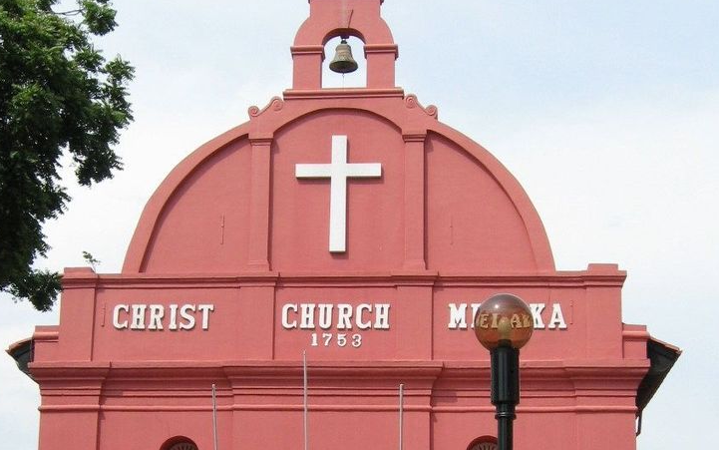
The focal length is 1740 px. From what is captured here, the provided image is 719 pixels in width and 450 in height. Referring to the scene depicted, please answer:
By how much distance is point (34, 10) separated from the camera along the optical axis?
877 inches

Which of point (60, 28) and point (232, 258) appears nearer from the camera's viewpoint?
point (60, 28)

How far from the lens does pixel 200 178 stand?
27083mm

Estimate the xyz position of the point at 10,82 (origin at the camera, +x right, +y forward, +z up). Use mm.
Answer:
(-4394, 21737, 1795)

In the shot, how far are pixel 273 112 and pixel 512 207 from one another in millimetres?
4012

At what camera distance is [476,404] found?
2558 cm

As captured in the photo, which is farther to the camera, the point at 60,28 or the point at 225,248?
the point at 225,248

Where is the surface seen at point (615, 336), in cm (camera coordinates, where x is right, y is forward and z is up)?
(378, 2573, -165)

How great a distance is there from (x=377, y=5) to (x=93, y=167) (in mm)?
6655

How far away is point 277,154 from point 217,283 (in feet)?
7.56

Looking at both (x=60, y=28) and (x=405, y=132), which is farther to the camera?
(x=405, y=132)

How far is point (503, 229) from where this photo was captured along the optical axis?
26484 mm

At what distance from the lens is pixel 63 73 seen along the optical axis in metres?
22.0

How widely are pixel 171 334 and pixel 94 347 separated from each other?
46.4 inches

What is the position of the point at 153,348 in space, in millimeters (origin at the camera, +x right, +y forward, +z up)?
(-3120, 26207, -1869)

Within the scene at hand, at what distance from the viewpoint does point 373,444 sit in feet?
83.5

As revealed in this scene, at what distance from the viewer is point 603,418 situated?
83.2ft

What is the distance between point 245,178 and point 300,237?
4.35ft

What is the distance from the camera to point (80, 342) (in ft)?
85.8

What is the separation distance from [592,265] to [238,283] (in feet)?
17.5

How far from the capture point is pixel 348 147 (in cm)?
2703
